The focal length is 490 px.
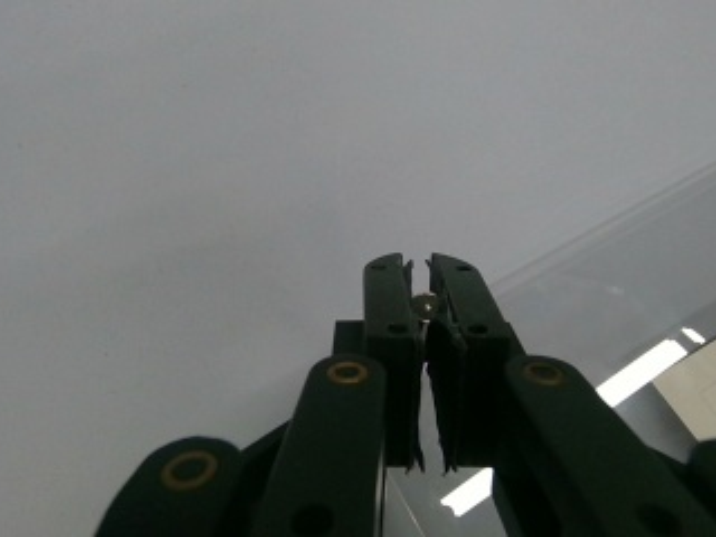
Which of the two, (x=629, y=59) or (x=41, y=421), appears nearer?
(x=41, y=421)

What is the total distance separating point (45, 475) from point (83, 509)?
14 mm

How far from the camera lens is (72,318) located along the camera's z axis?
5.52 inches

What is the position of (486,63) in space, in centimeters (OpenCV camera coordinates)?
(5.0, -7.9, 18.5)

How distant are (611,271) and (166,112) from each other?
161mm

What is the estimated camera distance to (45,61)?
0.539ft

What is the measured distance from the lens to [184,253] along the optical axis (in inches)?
5.90

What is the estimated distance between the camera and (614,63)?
0.633 feet

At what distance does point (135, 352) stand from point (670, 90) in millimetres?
219

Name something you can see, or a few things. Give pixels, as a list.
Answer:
- small metal post (426, 300)

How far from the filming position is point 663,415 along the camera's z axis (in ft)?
0.49

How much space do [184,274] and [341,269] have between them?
48 millimetres

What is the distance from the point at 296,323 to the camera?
147 millimetres

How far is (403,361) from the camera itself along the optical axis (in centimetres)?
7.9

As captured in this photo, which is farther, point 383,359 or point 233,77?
point 233,77

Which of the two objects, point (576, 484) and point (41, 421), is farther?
point (41, 421)

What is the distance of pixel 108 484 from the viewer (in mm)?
129

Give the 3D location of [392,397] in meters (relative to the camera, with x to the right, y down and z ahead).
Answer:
(0.006, 0.021, 0.080)
